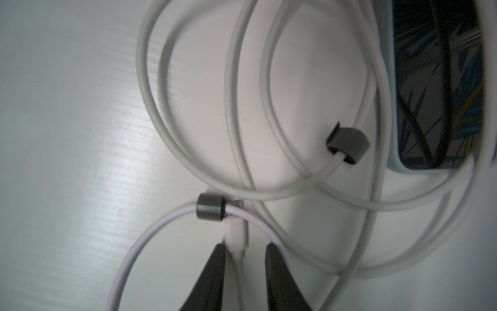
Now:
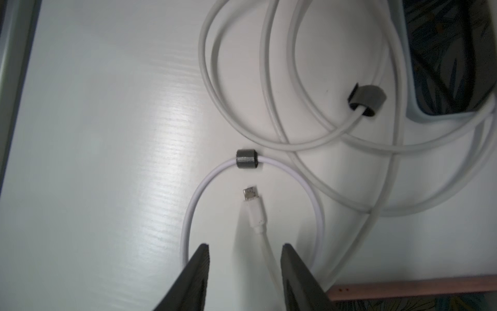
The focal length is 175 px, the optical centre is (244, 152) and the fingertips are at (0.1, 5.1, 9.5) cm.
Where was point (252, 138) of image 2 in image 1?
[208, 180]
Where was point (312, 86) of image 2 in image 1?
[287, 117]
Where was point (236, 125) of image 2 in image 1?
[188, 163]
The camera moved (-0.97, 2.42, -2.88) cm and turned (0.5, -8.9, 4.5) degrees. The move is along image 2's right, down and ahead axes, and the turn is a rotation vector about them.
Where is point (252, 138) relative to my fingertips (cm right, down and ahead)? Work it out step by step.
Match in image 1: (208, 180)
Lens distortion: small
Corrected for the turn = (208, 180) rotated by (-0.5, 8.9, -4.5) degrees = (238, 183)
Parallax in y = 183 - 138 = 45 px
Pixels from centre = 183 - 152 = 31 px
Depth = (focal length * move down - pixels from centre * move ahead) / parallax = (175 * 2.42 - 31 * (-2.88)) / 45 = (423.5 - (-89.28)) / 45 = 512.78 / 45 = 11.4 cm
Right of the camera = (x - centre x) * depth / focal length = (252 - 244) * 11.4 / 175 = 0.5 cm
Down from the camera = (y - centre y) * depth / focal length = (138 - 152) * 11.4 / 175 = -0.9 cm
From the fingertips = (right, down, depth) - fingertips = (0.5, -0.9, 11.4) - (0.1, 5.1, 9.5) = (0.4, -6.0, 1.9) cm
Between the fingers? no
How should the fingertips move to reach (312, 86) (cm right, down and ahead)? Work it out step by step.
Match in image 1: (287, 117)
Lens distortion: small, but non-square pixels can throw off triangulation
Depth ~ 12.7 cm
Right of the camera ~ 5.0 cm
Down from the camera ~ -4.5 cm
From the fingertips = (right, down, depth) - fingertips = (5.0, -4.5, 12.7) - (0.1, 5.1, 9.5) = (4.9, -9.6, 3.2) cm
Between the fingers? no
